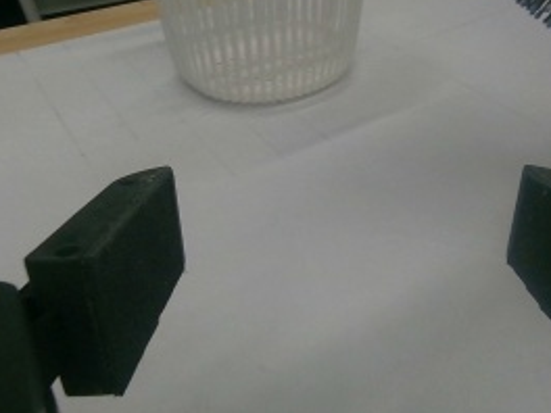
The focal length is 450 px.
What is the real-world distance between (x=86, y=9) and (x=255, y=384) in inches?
66.50

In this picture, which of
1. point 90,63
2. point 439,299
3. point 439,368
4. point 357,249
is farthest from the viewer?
point 90,63

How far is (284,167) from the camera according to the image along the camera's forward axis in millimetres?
252

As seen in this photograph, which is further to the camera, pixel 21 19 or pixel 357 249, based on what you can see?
pixel 21 19

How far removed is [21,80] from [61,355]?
0.306m

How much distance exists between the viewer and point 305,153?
0.857 ft

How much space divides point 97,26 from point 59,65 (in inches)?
4.41

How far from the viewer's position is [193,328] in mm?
181

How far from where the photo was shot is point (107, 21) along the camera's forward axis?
0.442 meters

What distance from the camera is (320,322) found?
0.180 m

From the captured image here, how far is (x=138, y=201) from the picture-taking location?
90 millimetres

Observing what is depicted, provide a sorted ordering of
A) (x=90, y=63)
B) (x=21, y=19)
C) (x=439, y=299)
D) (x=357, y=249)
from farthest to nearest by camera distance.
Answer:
1. (x=21, y=19)
2. (x=90, y=63)
3. (x=357, y=249)
4. (x=439, y=299)

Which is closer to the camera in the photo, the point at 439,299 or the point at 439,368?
the point at 439,368

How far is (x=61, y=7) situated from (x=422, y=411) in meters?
1.692

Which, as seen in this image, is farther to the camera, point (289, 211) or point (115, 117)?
point (115, 117)

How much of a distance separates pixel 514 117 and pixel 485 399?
0.201m

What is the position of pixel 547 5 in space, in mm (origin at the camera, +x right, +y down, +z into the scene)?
(94, -70, 150)

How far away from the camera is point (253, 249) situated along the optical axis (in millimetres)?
210

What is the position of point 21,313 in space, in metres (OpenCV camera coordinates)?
(-0.036, 0.016, 0.068)

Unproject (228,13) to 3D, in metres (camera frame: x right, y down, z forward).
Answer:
(-0.024, -0.104, 0.251)

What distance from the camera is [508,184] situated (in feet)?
0.779

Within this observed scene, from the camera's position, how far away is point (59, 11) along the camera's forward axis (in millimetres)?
1522

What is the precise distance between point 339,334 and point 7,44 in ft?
1.274
